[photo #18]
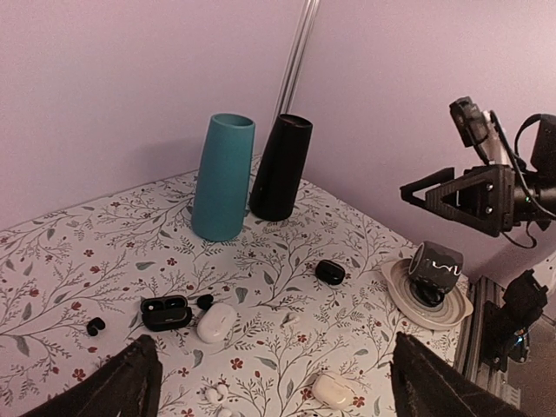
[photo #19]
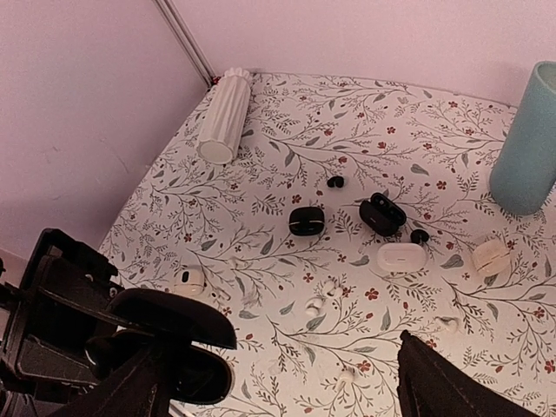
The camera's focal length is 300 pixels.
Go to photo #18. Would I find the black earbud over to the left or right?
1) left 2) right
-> 1)
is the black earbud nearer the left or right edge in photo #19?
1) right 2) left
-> 1)
